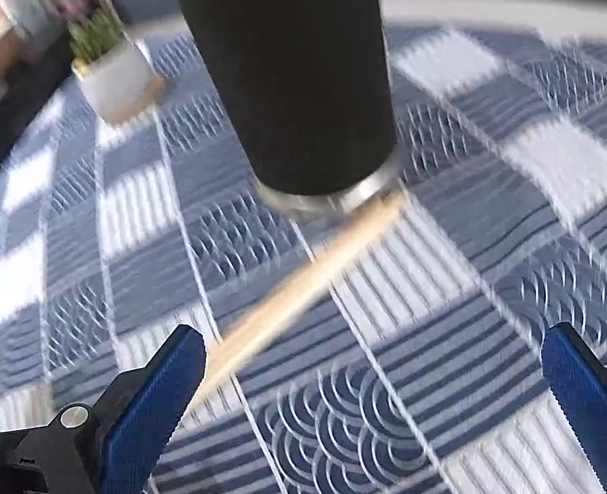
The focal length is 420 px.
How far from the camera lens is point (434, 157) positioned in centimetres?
28.0

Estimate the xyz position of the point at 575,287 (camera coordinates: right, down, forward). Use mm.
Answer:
(154, 27, 203)

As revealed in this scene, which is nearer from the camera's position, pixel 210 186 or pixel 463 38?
pixel 210 186

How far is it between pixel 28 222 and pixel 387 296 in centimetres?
37.1

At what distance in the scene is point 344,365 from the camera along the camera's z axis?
8.72 inches

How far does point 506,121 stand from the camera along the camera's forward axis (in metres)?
0.281

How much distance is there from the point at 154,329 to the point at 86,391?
0.235 feet

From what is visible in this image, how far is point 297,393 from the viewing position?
0.220m

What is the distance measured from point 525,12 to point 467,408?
412 millimetres

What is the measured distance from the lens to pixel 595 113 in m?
0.261

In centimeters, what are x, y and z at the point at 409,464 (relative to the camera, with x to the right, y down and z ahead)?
(4.9, 11.0, 18.4)

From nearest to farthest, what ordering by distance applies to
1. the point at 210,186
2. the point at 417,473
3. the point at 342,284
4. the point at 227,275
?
the point at 417,473 < the point at 342,284 < the point at 227,275 < the point at 210,186

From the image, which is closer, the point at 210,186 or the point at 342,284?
the point at 342,284

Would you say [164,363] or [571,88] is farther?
[571,88]

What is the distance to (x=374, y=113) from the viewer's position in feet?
0.749

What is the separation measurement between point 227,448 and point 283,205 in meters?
0.160

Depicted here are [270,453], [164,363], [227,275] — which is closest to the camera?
[164,363]

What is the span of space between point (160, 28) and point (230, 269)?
0.507 metres

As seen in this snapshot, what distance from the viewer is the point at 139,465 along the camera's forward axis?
75 millimetres

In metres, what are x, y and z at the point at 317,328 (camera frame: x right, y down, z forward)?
(0.008, 0.047, 0.237)

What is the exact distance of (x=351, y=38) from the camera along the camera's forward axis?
0.602ft

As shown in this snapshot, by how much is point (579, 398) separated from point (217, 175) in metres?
0.297

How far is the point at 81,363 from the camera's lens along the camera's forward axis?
0.873 feet
